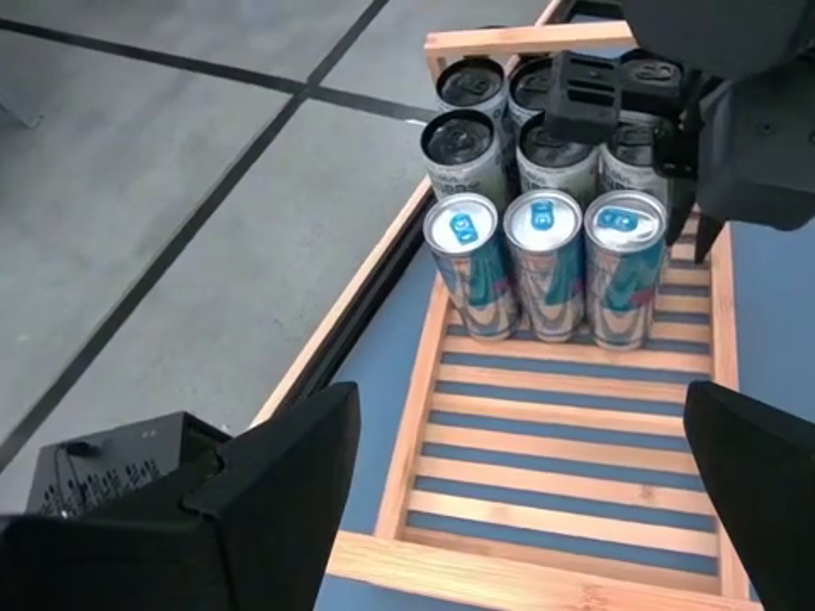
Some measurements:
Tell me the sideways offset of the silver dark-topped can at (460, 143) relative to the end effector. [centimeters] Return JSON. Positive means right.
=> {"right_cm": -1.9}
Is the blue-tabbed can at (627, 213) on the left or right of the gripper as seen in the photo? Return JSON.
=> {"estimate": "right"}
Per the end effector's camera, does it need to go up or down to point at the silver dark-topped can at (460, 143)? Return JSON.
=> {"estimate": "up"}
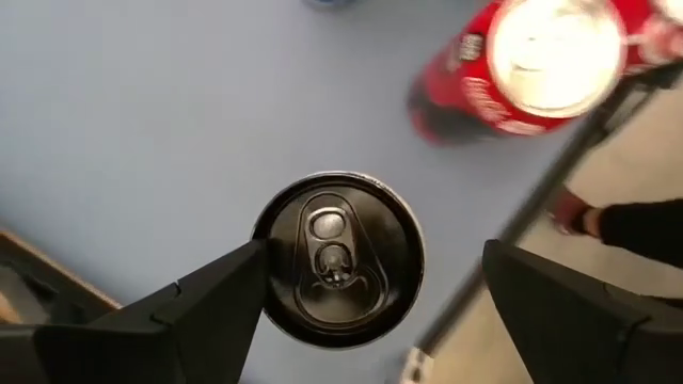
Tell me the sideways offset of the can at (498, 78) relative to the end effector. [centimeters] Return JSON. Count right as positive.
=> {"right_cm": 5.2}
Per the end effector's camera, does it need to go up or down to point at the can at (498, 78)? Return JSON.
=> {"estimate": "up"}
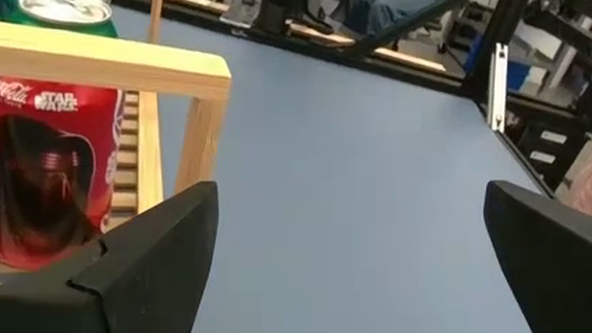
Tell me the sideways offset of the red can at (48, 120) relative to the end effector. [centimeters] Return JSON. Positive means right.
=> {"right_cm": -13.2}
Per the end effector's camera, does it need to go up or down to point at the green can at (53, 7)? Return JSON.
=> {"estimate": "up"}
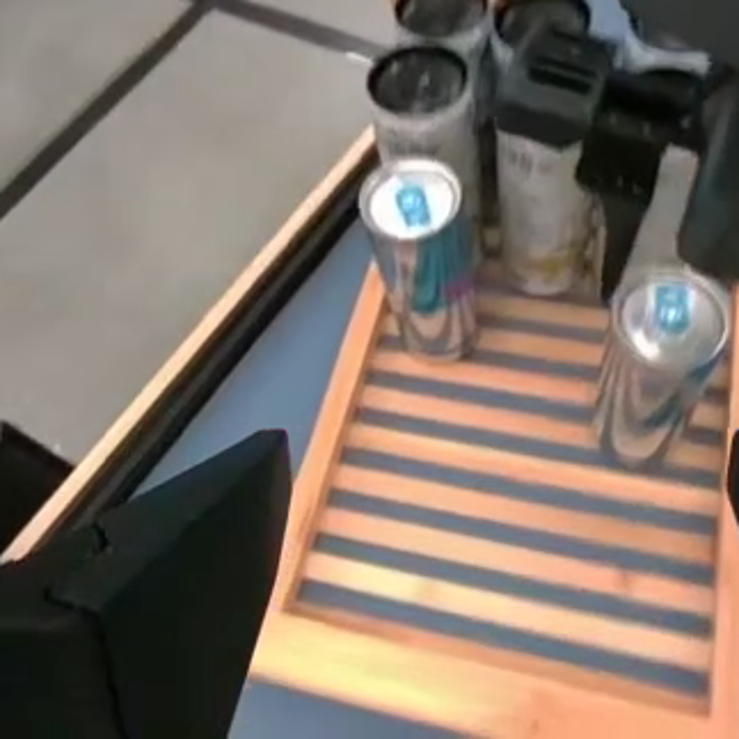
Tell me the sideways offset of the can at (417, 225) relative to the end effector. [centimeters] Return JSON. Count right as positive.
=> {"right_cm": -2.3}
